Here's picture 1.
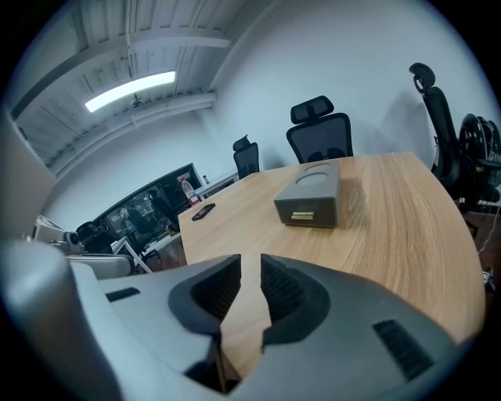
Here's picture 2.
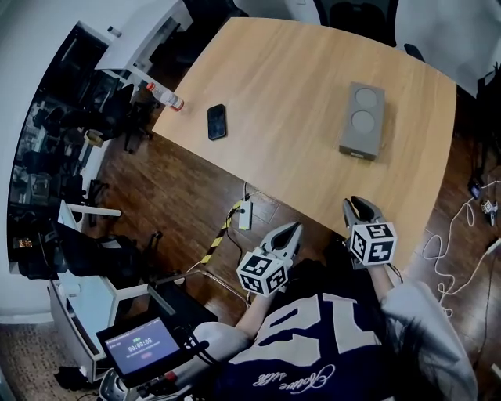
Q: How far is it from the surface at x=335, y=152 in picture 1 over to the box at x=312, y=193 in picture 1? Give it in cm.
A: About 87.2 cm apart.
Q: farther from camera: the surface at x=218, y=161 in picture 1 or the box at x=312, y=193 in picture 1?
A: Farther: the surface at x=218, y=161 in picture 1
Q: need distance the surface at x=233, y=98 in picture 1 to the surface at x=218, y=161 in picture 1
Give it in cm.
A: Roughly 148.6 cm in a straight line.
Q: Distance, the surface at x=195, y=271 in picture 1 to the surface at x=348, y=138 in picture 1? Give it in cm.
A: approx 112.4 cm
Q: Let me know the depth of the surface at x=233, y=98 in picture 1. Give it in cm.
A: It's roughly 171.5 cm from the lens.
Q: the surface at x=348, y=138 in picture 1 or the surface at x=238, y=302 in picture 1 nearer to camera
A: The surface at x=238, y=302 in picture 1.
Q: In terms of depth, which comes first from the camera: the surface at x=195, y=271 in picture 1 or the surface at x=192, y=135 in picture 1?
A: It looks like the surface at x=195, y=271 in picture 1 is nearer.
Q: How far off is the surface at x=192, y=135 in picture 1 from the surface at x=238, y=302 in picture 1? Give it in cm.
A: The distance is about 311.8 cm.
